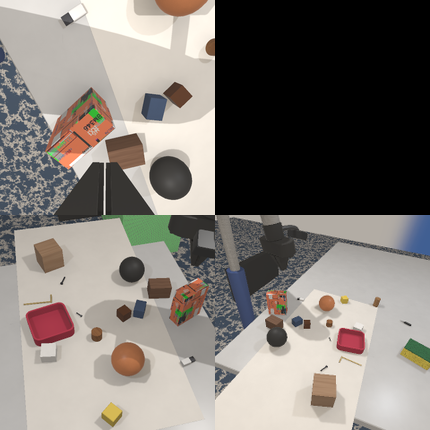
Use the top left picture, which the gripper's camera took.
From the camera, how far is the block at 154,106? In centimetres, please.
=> 26.9 cm
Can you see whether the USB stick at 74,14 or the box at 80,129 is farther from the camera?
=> The USB stick
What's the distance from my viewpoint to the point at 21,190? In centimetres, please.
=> 118.6 cm
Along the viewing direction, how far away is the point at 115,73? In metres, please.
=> 0.275 m
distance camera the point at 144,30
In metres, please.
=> 0.260 m
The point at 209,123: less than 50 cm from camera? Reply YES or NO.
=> YES
